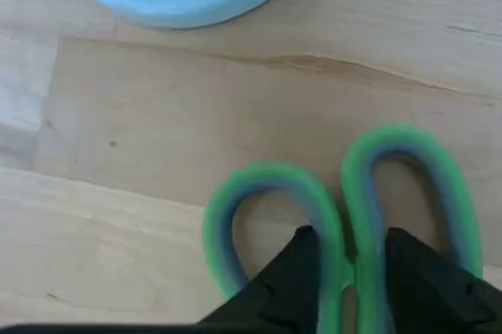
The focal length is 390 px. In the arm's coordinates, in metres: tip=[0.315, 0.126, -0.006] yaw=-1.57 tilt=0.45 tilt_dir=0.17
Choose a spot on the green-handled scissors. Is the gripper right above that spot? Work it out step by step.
Green-handled scissors: at (334, 219)
Going straight down, the gripper lands at: (342, 244)
Gap right in the picture ≈ -0.002 m
Gap up in the picture ≈ 0.007 m
Picture right, in the arm's axes = (cos(yaw), sin(yaw)) = (cos(-1.57), sin(-1.57)) = (0.001, -1.000)
Picture up, in the arm's axes = (-sin(yaw), cos(yaw)) = (1.000, 0.001)
Move = gap right × picture right + gap up × picture up = -0.002 × (0.001, -1.000) + 0.007 × (1.000, 0.001) = (0.007, 0.002) m
Target = tip + move = (0.315, 0.126) + (0.007, 0.002) = (0.322, 0.128) m
Length of the move = √(0.007² + 0.002²) = 0.007 m
Lined up (within 0.02 m)? 0.007 < 0.02, so yes
